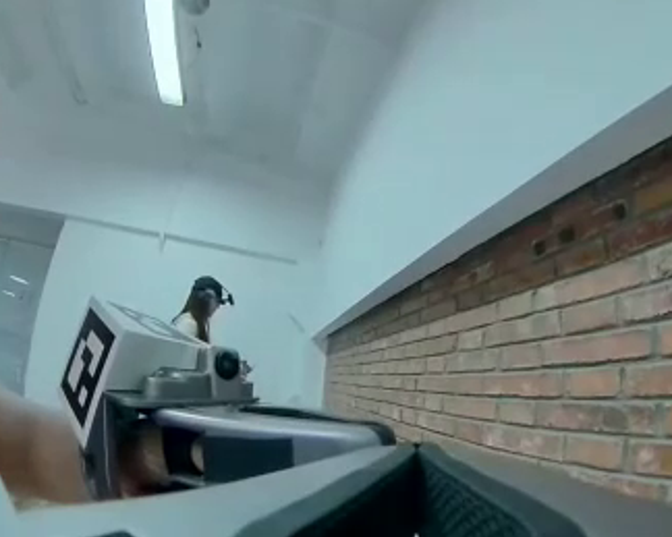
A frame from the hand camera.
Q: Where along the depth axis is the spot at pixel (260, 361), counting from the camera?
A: 2.74 m
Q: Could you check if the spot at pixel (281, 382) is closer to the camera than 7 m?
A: yep
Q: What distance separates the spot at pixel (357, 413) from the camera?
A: 1.62 m
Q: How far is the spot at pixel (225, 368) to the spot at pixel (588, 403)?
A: 0.54 m
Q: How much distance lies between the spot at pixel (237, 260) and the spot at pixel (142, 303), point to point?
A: 0.92 m
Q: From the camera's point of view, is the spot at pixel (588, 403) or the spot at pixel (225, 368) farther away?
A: the spot at pixel (588, 403)
